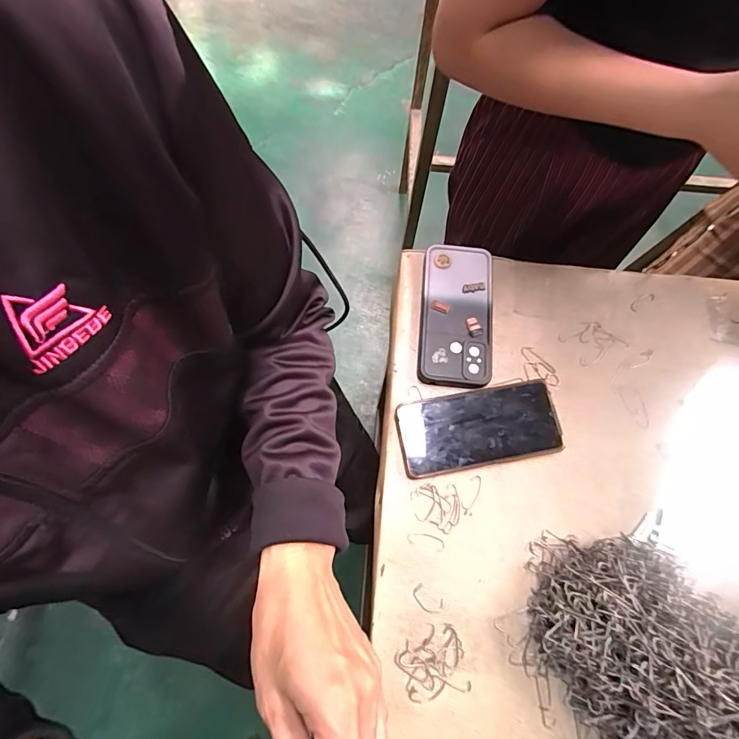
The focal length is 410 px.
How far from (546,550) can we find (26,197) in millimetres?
461

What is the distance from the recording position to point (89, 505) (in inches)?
8.67

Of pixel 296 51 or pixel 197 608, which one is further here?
pixel 296 51

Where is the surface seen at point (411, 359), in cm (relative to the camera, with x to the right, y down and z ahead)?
(4.7, -1.1, 46.5)

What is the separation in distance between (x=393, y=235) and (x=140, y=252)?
4.355ft

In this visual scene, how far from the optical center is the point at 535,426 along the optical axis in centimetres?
43.7

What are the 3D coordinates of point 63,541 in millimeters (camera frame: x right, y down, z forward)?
(-163, 91, 219)

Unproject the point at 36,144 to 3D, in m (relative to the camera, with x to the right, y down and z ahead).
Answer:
(-0.101, -0.069, 0.126)

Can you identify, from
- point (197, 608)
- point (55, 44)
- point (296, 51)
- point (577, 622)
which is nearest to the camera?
point (55, 44)

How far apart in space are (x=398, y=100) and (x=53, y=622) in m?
1.983

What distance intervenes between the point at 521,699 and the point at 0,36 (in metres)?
0.520

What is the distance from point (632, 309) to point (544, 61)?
0.988 ft

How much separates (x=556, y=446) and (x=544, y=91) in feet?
1.085

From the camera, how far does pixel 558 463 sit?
436 mm

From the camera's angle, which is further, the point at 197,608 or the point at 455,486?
the point at 197,608

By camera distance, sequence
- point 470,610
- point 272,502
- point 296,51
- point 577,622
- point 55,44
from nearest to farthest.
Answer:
1. point 55,44
2. point 272,502
3. point 577,622
4. point 470,610
5. point 296,51

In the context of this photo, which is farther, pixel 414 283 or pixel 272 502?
pixel 414 283

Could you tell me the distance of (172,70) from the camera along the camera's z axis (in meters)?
0.140

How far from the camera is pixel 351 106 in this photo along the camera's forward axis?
1.582 m

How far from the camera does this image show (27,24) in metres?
0.111

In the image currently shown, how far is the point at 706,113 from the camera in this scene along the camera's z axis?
0.302 m

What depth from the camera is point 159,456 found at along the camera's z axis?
8.93 inches

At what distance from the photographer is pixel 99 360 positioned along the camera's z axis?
0.569 feet
